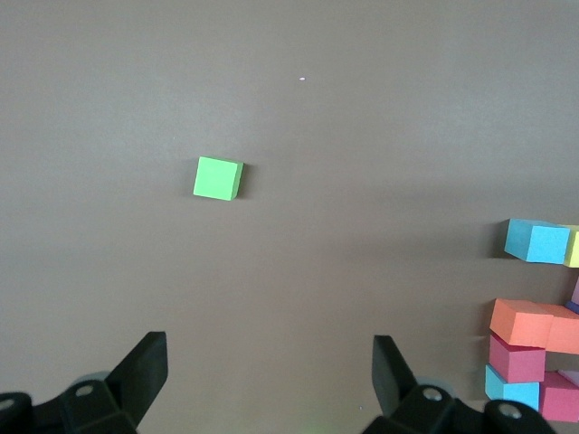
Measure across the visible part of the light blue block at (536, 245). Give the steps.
Actual span ≈ 6.5 cm
Opposite edges: (533, 261), (541, 221)
Apparent span = √((541 − 533)² + (261 − 221)²) = 41 px
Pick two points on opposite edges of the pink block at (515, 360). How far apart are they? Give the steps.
Actual span ≈ 6.4 cm
Opposite edges: (509, 381), (520, 346)
Apparent span = √((520 − 509)² + (381 − 346)²) = 37 px
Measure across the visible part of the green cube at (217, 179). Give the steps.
Actual span ≈ 6.0 cm
Opposite edges: (214, 197), (221, 159)
Apparent span = √((221 − 214)² + (197 − 159)²) = 39 px
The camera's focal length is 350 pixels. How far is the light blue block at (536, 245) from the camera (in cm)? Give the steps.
Distance from the camera = focal length × actual span / apparent span = 350 × 6.5 / 41 = 55.5 cm
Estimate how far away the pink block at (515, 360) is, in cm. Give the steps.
Distance from the camera = focal length × actual span / apparent span = 350 × 6.4 / 37 = 60.5 cm
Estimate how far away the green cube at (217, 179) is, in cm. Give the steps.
Distance from the camera = focal length × actual span / apparent span = 350 × 6.0 / 39 = 53.8 cm
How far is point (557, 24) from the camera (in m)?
0.547
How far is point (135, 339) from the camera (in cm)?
65.3
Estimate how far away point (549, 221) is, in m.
0.602
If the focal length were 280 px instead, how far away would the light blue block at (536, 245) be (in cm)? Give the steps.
Distance from the camera = focal length × actual span / apparent span = 280 × 6.5 / 41 = 44.4 cm
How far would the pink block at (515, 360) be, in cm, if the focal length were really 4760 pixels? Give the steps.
Distance from the camera = focal length × actual span / apparent span = 4760 × 6.4 / 37 = 823.4 cm
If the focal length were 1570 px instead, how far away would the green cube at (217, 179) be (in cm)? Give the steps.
Distance from the camera = focal length × actual span / apparent span = 1570 × 6.0 / 39 = 241.5 cm
